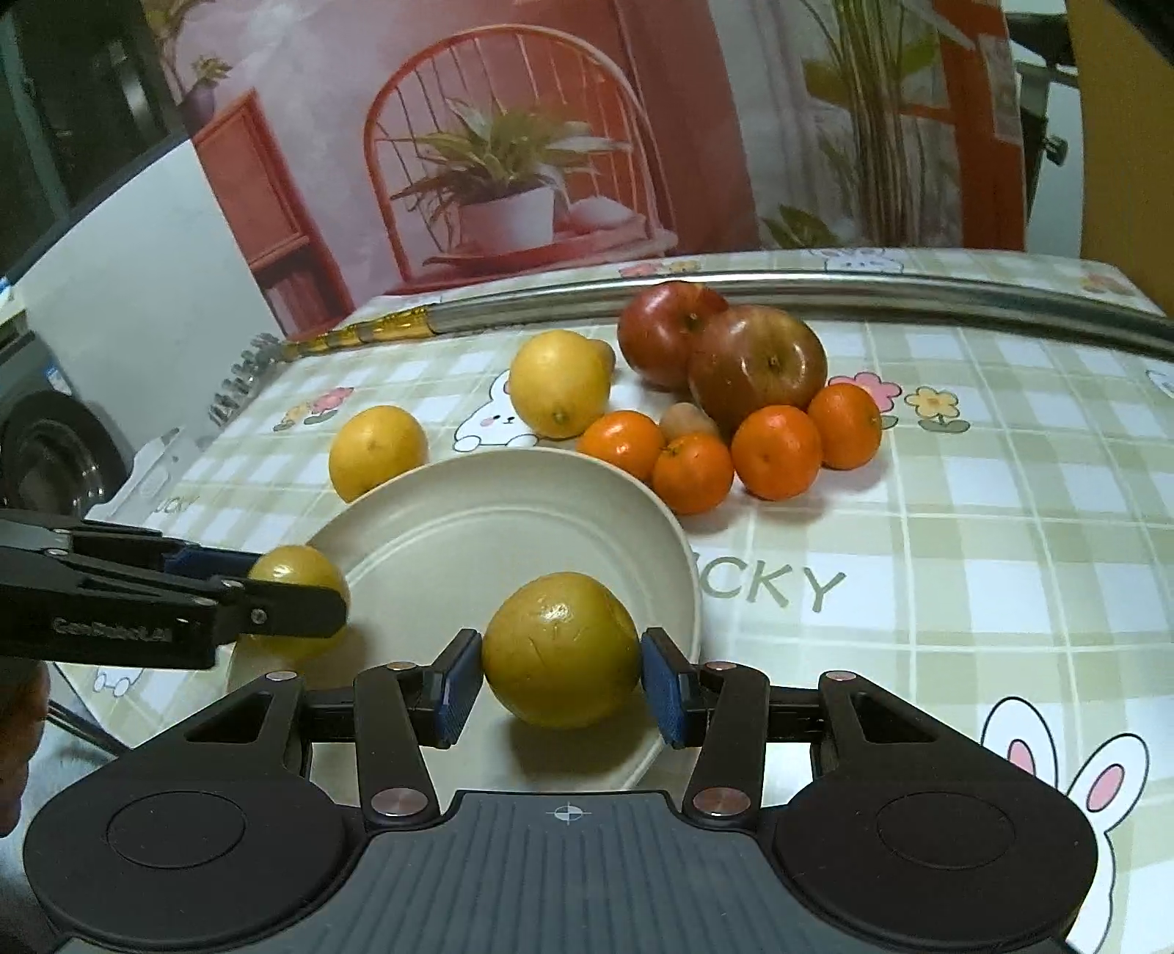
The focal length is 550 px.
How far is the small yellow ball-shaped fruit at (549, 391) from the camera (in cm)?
28.8
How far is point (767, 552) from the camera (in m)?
0.208
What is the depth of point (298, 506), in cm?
32.8
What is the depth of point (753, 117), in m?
0.505
